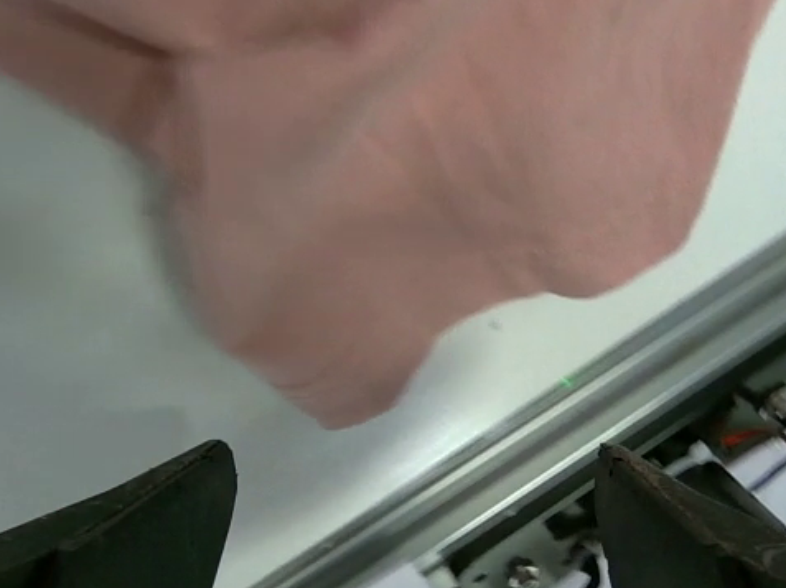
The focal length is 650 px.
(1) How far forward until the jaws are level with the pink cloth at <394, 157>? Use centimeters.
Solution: 5.0 cm.
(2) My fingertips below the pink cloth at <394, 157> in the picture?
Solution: Yes.
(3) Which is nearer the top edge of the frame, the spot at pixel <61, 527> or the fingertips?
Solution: The fingertips.
